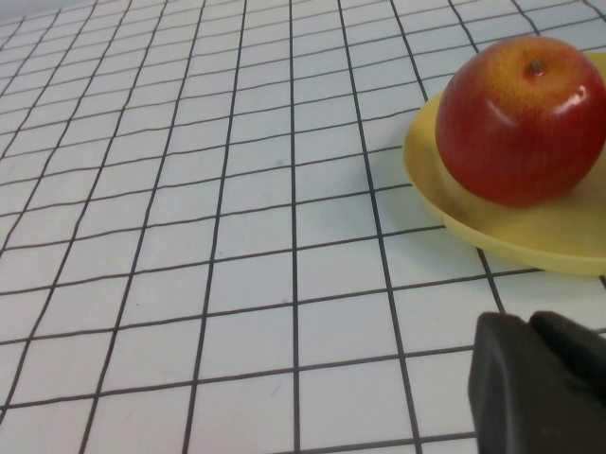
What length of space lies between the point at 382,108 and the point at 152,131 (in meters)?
0.177

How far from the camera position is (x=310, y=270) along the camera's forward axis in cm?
30.9

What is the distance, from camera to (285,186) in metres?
0.367

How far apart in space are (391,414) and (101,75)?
437mm

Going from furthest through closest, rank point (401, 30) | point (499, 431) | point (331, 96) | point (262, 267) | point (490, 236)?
point (401, 30) > point (331, 96) > point (262, 267) > point (490, 236) > point (499, 431)

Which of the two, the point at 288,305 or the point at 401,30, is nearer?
the point at 288,305

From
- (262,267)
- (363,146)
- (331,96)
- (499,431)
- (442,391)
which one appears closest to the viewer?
(499,431)

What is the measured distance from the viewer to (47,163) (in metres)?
0.444

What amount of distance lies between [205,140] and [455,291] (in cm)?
22.9

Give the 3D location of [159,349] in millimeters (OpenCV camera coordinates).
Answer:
(-70, 55, 289)

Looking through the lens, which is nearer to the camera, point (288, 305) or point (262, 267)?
point (288, 305)

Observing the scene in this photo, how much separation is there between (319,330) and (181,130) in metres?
0.230

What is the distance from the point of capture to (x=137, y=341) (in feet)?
0.969

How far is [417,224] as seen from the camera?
0.318 m

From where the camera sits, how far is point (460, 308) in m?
0.271

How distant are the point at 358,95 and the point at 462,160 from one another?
6.53 inches

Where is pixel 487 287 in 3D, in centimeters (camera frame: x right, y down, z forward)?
(9.0, 2.3, 27.8)

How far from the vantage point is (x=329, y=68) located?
470 millimetres

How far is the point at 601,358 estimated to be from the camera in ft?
0.290

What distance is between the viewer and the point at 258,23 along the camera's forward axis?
1.842 ft

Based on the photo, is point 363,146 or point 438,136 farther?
point 363,146

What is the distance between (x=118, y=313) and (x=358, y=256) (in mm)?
134

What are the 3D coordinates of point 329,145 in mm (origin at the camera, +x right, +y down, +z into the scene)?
(21, -65, 391)
